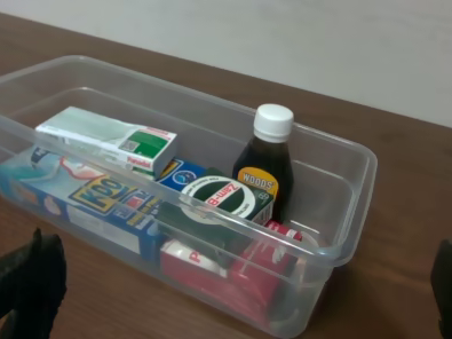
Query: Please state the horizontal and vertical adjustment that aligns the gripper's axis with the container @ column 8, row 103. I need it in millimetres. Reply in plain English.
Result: To line the gripper up with the container @ column 8, row 103 in its own frame, it should move 218 mm to the left and 44 mm down.
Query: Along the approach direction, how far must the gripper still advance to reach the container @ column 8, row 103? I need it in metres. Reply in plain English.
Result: The gripper's remaining advance to be level with the container @ column 8, row 103 is 0.239 m.
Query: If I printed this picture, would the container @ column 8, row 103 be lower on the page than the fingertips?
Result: No.
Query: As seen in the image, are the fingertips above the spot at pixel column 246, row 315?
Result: Yes.
